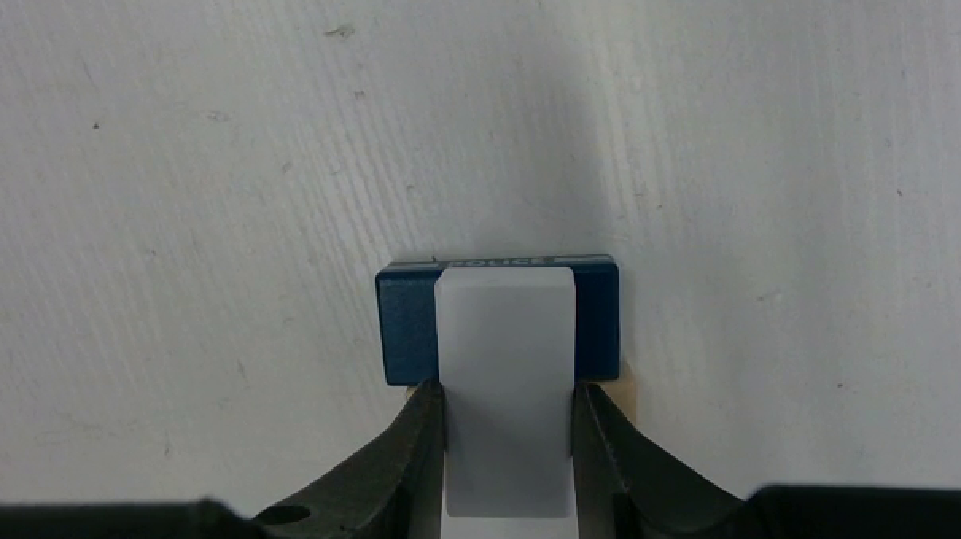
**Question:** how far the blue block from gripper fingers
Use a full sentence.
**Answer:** The blue block is located 3.5 cm from the end effector's fingertips.

